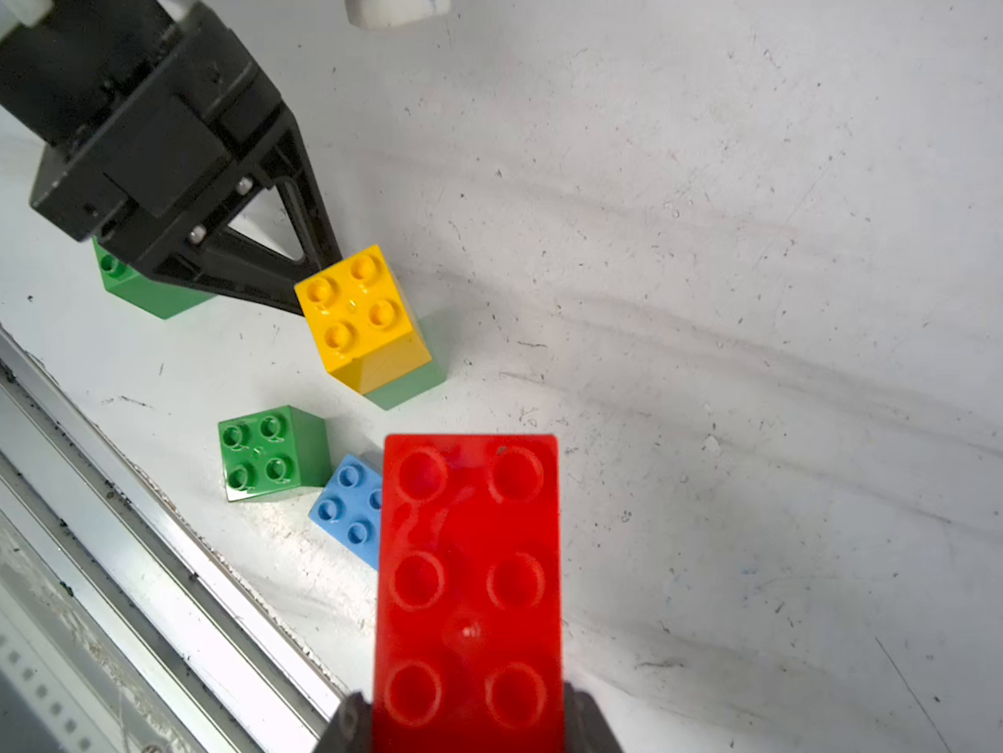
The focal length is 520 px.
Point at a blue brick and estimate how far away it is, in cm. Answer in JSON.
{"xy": [345, 510], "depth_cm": 22.3}
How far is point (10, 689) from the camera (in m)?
0.25
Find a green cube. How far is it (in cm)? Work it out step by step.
Position in the image: (273, 446)
Endpoints: (267, 411), (281, 493)
Size in pixels = √((281 - 267)² + (493 - 411)²) = 83 px
Real size ≈ 3.1 cm
Depth = focal length · real size / size in pixels = 520 · 3.1 / 83 = 19.4 cm
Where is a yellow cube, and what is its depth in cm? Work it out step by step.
Position in the image: (356, 309)
Endpoints: (317, 345), (405, 302)
Size in pixels = √((405 - 317)² + (345 - 302)²) = 98 px
Real size ≈ 3.2 cm
Depth = focal length · real size / size in pixels = 520 · 3.2 / 98 = 17.0 cm
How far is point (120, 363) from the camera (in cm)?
26.5
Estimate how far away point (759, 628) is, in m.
0.22
